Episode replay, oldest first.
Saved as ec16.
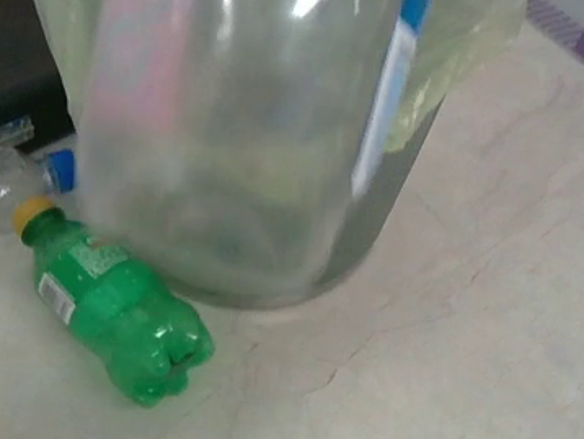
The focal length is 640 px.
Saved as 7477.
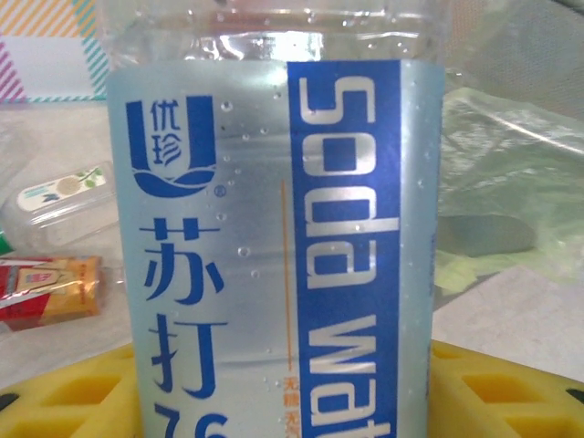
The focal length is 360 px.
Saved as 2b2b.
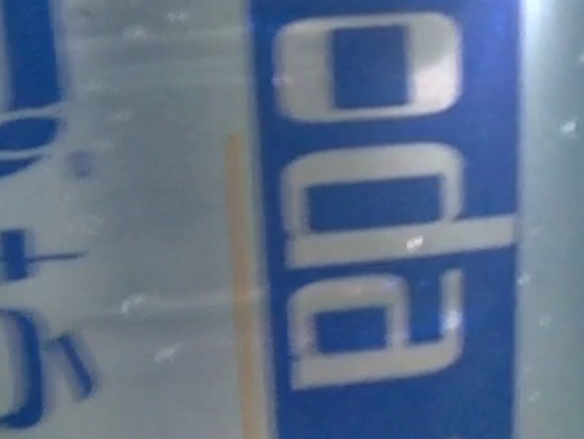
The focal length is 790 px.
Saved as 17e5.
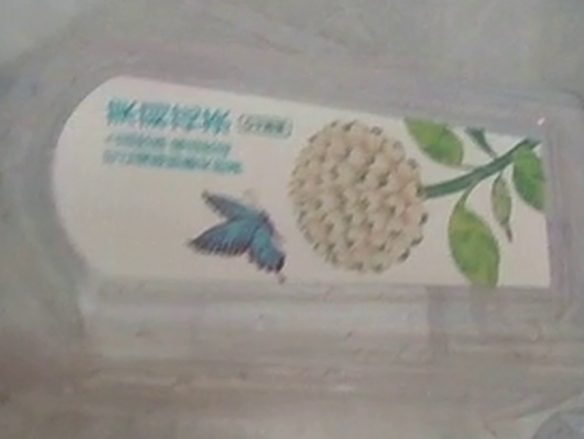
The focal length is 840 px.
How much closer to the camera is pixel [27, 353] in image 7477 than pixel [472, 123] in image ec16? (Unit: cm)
28.2 centimeters

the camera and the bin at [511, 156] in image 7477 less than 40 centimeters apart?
Yes

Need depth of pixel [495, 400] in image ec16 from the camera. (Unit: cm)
~42.9 centimeters

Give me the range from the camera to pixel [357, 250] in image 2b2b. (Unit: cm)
~5.1 centimeters

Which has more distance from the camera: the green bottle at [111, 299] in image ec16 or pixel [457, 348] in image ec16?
Pixel [457, 348] in image ec16

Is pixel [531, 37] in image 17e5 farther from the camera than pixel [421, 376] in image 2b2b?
Yes

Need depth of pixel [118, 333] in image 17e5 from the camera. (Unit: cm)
~12.2 centimeters

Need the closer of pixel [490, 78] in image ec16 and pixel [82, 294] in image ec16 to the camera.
Pixel [82, 294] in image ec16

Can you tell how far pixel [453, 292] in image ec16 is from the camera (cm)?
~47.7 centimeters

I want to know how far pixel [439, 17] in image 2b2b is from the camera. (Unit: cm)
~4.9 centimeters

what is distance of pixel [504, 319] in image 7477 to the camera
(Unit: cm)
~44.0 centimeters

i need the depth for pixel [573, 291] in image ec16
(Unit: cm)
~49.0 centimeters

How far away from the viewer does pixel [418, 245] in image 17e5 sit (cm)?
~12.9 centimeters

